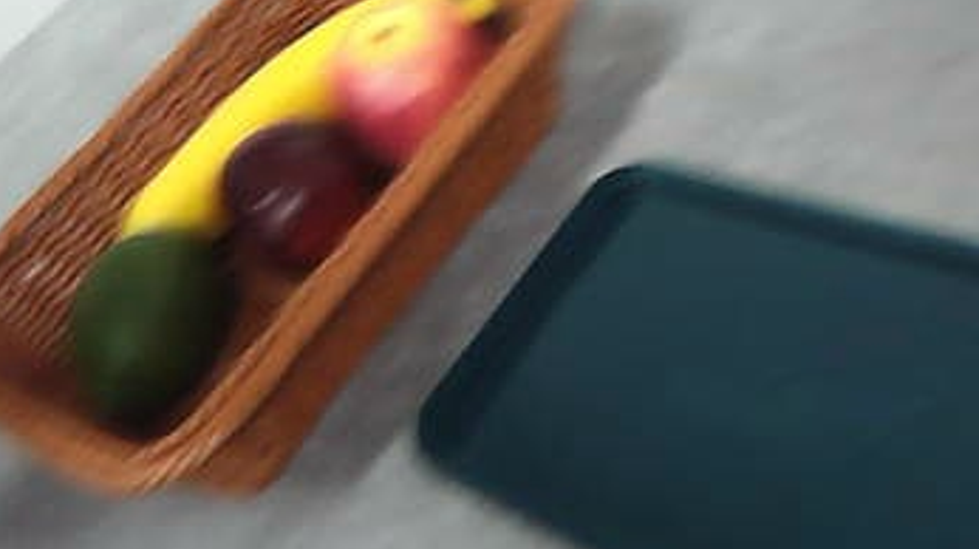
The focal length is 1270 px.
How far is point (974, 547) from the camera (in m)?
0.382
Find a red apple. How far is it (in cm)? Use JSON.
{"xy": [403, 83], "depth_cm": 51.8}
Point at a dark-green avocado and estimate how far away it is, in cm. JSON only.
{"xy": [145, 321], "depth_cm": 50.9}
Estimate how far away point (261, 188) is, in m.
0.517
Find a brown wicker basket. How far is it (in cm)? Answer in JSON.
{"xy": [41, 273], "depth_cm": 56.9}
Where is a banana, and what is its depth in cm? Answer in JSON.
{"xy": [278, 108], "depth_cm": 56.2}
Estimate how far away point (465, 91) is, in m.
0.506
